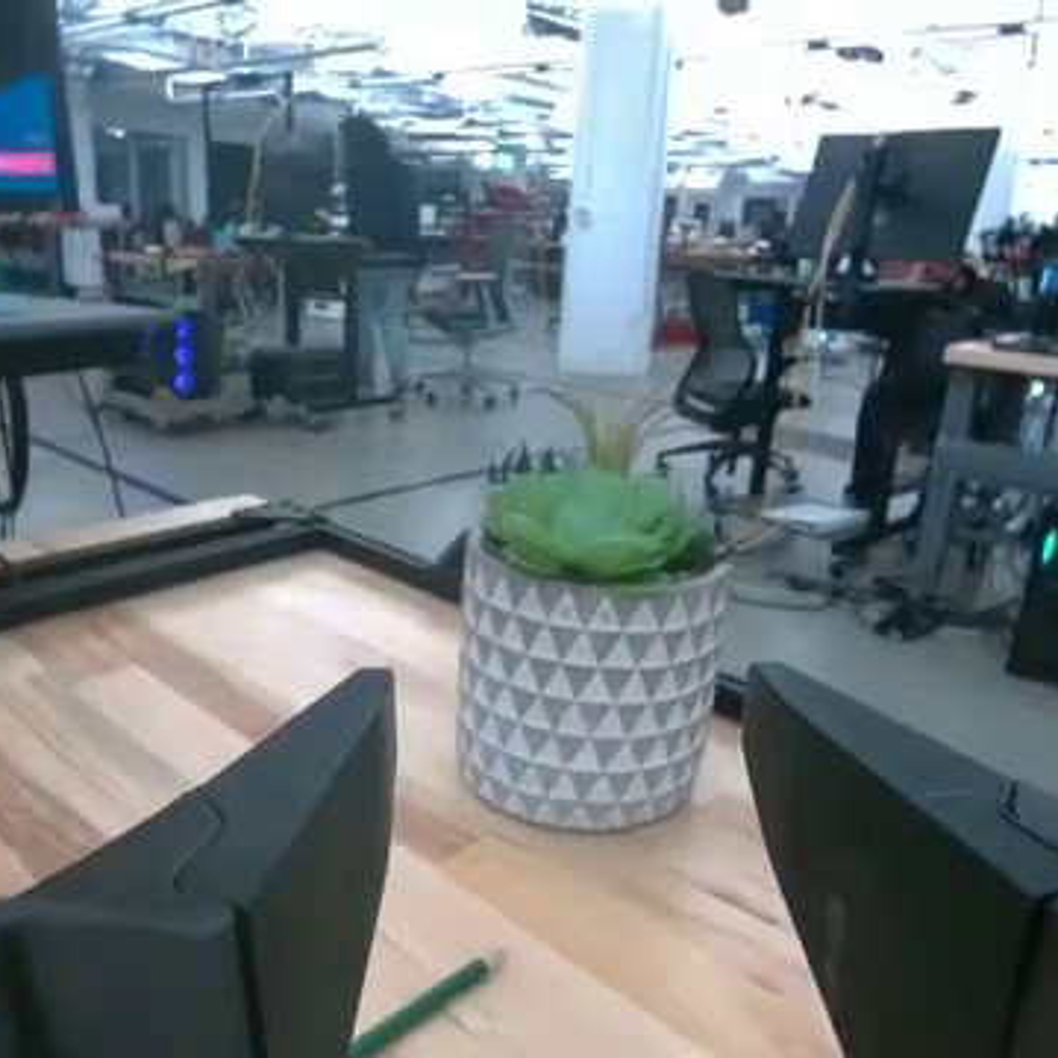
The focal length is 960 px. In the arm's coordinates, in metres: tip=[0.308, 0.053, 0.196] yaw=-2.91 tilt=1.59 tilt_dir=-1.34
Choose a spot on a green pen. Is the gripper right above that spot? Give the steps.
Green pen: pixel (430, 1003)
Going straight down, the gripper lands: below the picture
Gap right in the picture ≈ -0.013 m
Gap up in the picture ≈ 0.178 m
Picture right, in the arm's axes = (cos(yaw), sin(yaw)) = (cos(-2.91), sin(-2.91)) = (-0.973, -0.230)
Picture up, in the arm's axes = (-sin(yaw), cos(yaw)) = (0.230, -0.973)
Move = gap right * picture right + gap up * picture up = -0.013 * (-0.973, -0.230) + 0.178 * (0.230, -0.973) = (0.054, -0.170) m
New position = tip + move = (0.308, 0.053) + (0.054, -0.170) = (0.362, -0.117) m
Length of the move = sqrt(0.054^2 + (-0.170)^2) = 0.178 m
Lined up (within 0.02 m)? 0.178 >= 0.02, so no
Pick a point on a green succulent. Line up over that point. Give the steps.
Green succulent: pixel (586, 524)
Going straight down, the gripper lands: below the picture
Gap right in the picture ≈ 0.044 m
Gap up in the picture ≈ 0.315 m
Picture right, in the arm's axes = (cos(yaw), sin(yaw)) = (cos(-2.91), sin(-2.91)) = (-0.973, -0.230)
Picture up, in the arm's axes = (-sin(yaw), cos(yaw)) = (0.230, -0.973)
Move = gap right * picture right + gap up * picture up = 0.044 * (-0.973, -0.230) + 0.315 * (0.230, -0.973) = (0.030, -0.317) m
New position = tip + move = (0.308, 0.053) + (0.030, -0.317) = (0.338, -0.264) m
Length of the move = sqrt(0.030^2 + (-0.317)^2) = 0.318 m
Lined up already (within 0.02 m)? 0.318 >= 0.02, so no
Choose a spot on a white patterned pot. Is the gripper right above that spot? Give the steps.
White patterned pot: pixel (586, 659)
Going straight down, the gripper lands: below the picture
Gap right in the picture ≈ 0.048 m
Gap up in the picture ≈ 0.290 m
Picture right, in the arm's axes = (cos(yaw), sin(yaw)) = (cos(-2.91), sin(-2.91)) = (-0.973, -0.230)
Picture up, in the arm's axes = (-sin(yaw), cos(yaw)) = (0.230, -0.973)
Move = gap right * picture right + gap up * picture up = 0.048 * (-0.973, -0.230) + 0.290 * (0.230, -0.973) = (0.020, -0.293) m
New position = tip + move = (0.308, 0.053) + (0.020, -0.293) = (0.328, -0.240) m
Length of the move = sqrt(0.020^2 + (-0.293)^2) = 0.294 m
Lined up (within 0.02 m)? 0.294 >= 0.02, so no
